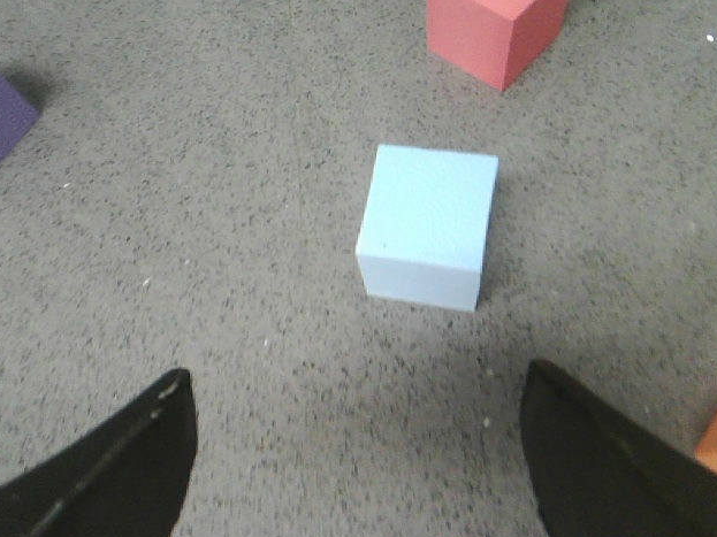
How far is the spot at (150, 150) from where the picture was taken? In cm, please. 37 centimeters
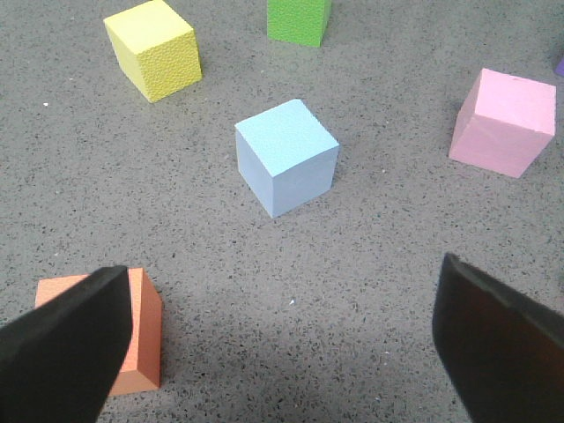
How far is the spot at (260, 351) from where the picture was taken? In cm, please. 30 centimeters
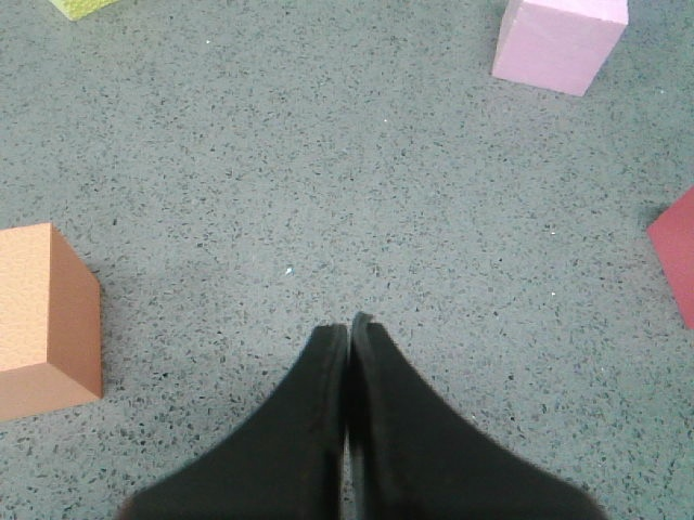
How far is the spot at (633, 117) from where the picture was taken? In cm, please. 35 centimeters
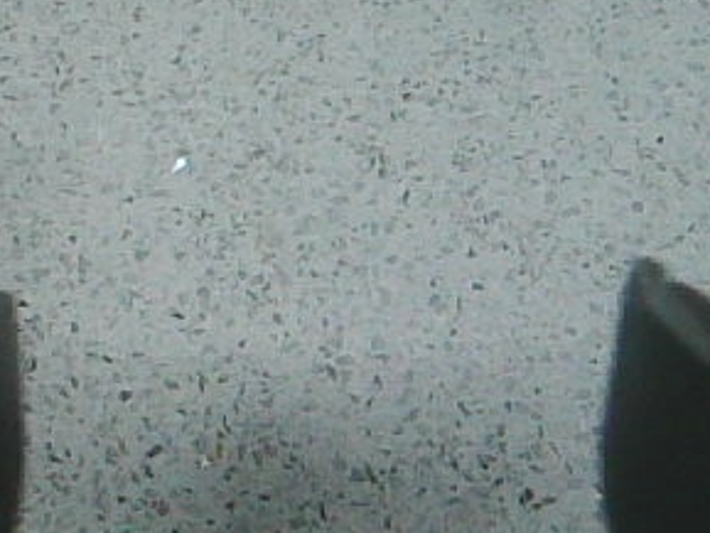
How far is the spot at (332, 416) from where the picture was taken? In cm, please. 26 centimeters
